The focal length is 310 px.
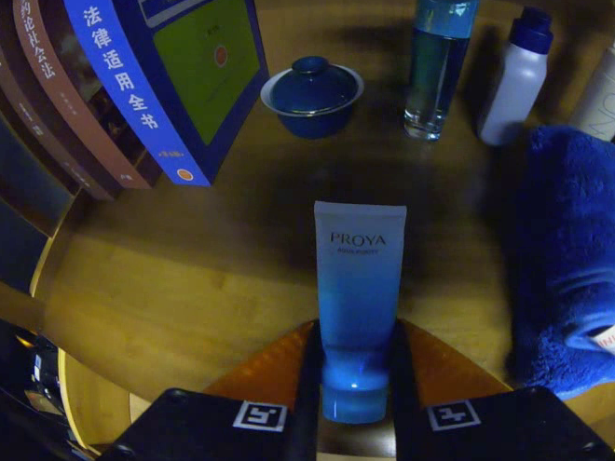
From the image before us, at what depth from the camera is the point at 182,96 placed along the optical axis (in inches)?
6.58

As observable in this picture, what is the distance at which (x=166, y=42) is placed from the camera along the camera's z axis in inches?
5.15

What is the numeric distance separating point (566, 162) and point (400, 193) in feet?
0.363

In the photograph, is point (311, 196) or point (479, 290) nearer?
point (479, 290)

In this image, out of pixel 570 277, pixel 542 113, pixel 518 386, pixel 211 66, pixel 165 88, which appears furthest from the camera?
pixel 542 113

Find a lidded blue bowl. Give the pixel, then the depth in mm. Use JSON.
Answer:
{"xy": [313, 95], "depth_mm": 183}

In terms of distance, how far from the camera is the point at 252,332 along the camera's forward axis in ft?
0.534

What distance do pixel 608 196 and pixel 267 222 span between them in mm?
196

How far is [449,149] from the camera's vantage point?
0.208 m

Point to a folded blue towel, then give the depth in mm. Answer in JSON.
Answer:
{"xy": [608, 251], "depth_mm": 77}

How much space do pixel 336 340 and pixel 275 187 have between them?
13.4cm

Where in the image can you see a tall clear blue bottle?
[439, 62]

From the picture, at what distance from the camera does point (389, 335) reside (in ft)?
0.373

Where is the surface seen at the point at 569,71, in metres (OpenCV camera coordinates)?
(0.243, -0.173, 0.168)

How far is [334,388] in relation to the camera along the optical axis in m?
0.113

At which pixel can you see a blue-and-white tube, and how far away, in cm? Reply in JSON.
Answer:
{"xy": [358, 299], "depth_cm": 11.0}

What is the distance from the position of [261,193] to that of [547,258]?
182 mm

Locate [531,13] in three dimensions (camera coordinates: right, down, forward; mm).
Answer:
(132, -156, 100)

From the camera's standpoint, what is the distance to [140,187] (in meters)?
0.233

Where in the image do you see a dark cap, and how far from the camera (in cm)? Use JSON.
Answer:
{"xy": [533, 32], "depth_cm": 10.8}

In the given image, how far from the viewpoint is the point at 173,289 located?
0.184m

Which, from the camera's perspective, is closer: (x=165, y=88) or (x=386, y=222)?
(x=386, y=222)

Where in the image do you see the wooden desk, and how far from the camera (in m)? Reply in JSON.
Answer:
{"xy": [175, 280], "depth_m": 0.187}
